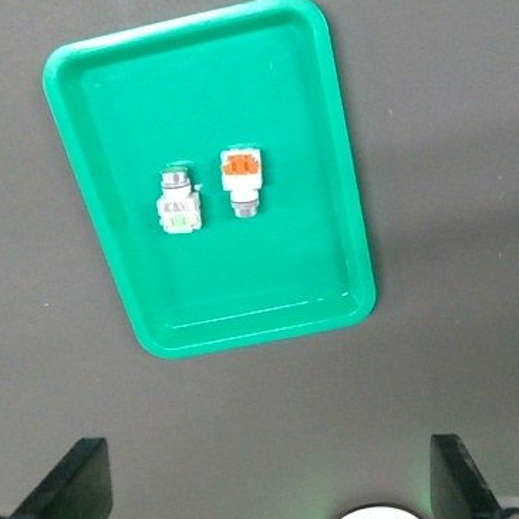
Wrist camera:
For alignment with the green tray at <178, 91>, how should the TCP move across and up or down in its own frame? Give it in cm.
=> 11.3 to the left, then 19.5 up
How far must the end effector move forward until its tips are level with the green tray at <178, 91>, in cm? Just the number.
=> 37.9
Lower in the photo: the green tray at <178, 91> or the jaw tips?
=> the jaw tips
